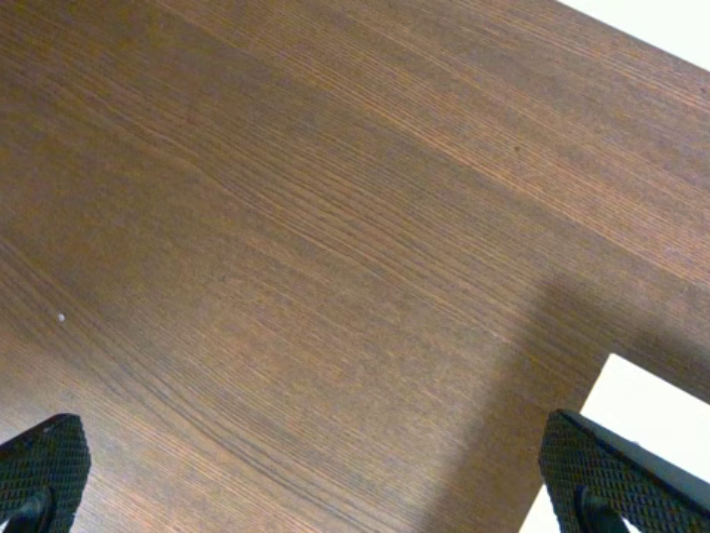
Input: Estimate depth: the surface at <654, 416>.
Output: Around 310 mm.
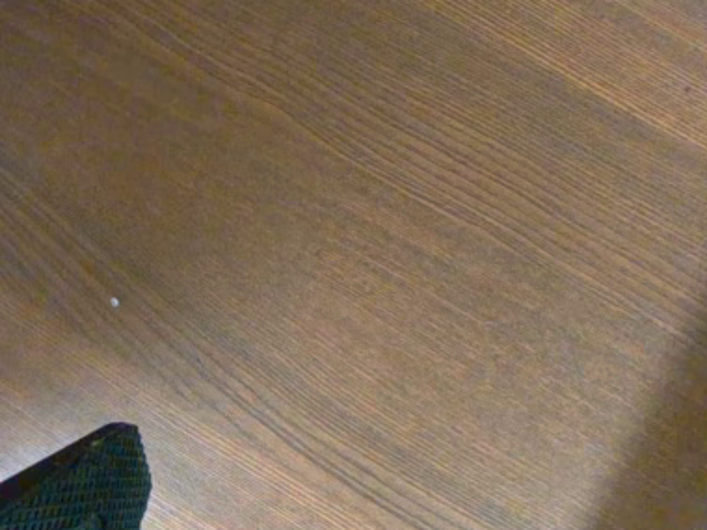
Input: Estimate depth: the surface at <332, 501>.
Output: Around 354 mm.
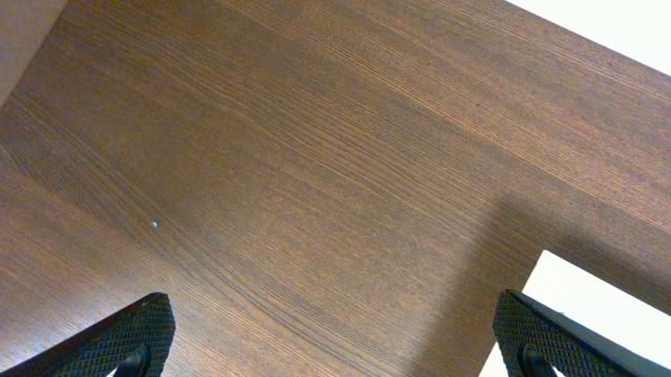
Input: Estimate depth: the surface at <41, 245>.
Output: Around 369 mm.
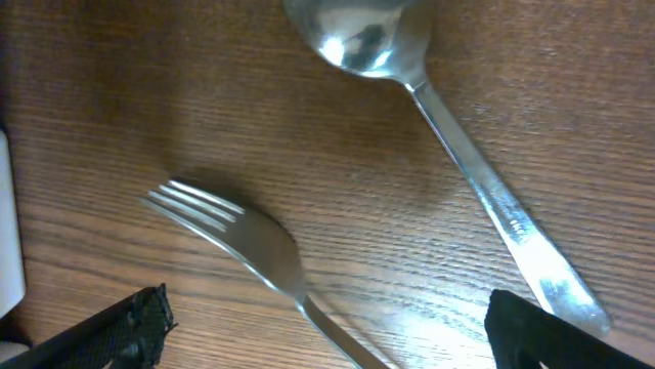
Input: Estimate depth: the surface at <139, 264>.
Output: Around 148 mm.
